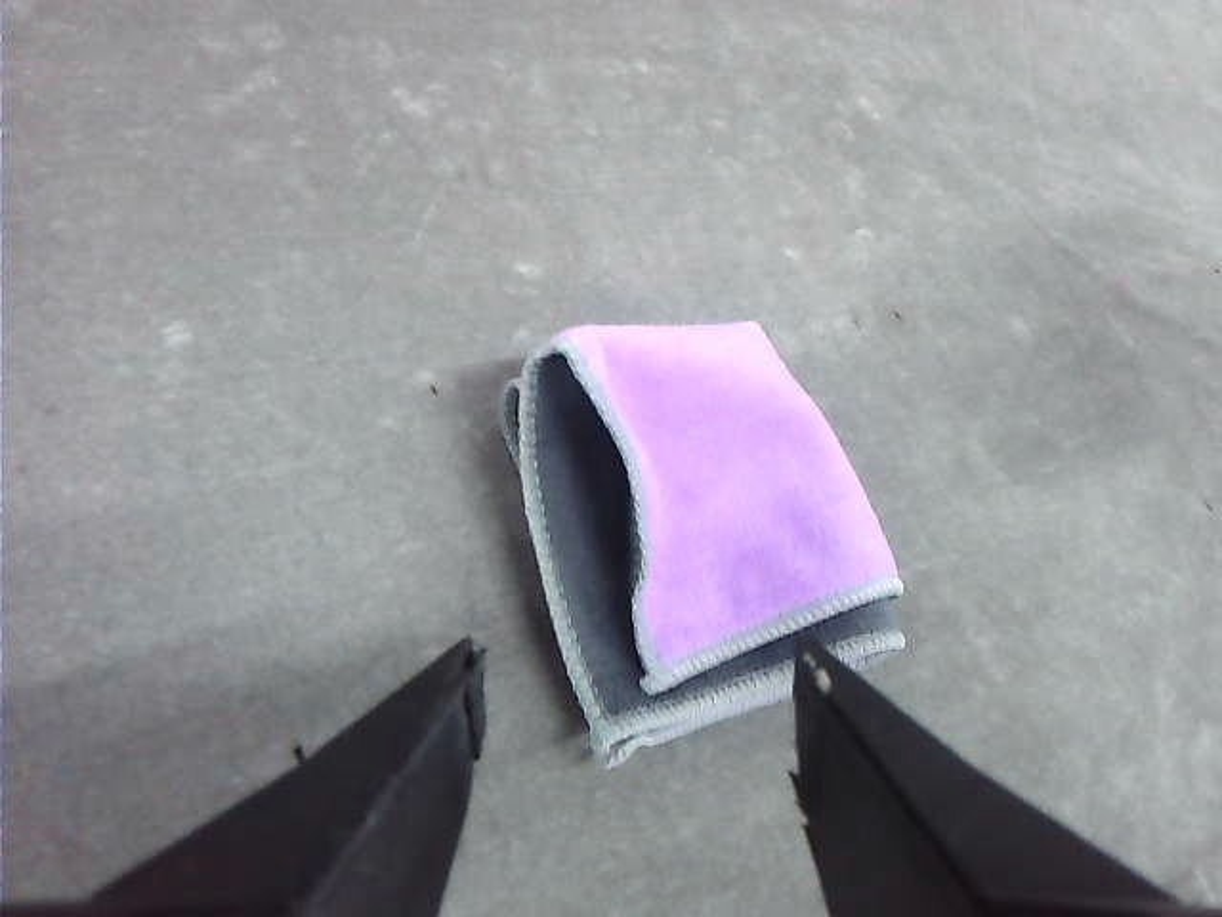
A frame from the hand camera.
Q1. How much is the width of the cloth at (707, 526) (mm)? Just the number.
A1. 100

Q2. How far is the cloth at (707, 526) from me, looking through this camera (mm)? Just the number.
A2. 249

